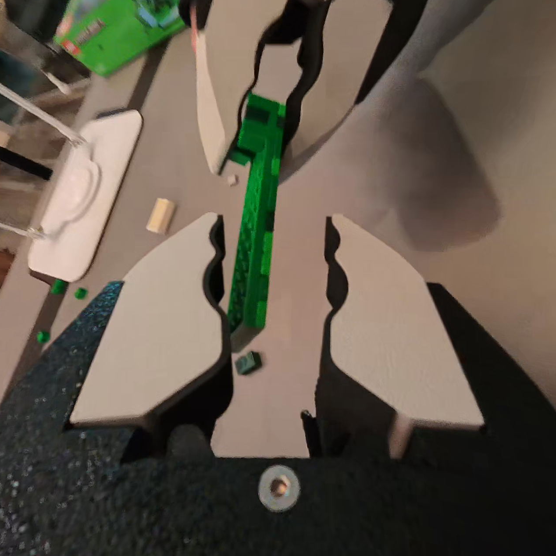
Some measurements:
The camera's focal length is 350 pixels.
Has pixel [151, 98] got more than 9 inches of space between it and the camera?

Yes

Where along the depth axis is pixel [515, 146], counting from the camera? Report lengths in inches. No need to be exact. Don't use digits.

Seven inches

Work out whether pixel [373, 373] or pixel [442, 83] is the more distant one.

Pixel [442, 83]

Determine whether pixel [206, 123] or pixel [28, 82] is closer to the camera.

Pixel [206, 123]

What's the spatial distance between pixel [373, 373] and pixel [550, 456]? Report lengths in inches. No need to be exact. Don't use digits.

One inch

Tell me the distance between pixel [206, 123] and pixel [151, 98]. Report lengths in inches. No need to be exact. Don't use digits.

Fourteen inches

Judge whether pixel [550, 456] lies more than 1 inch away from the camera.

Yes

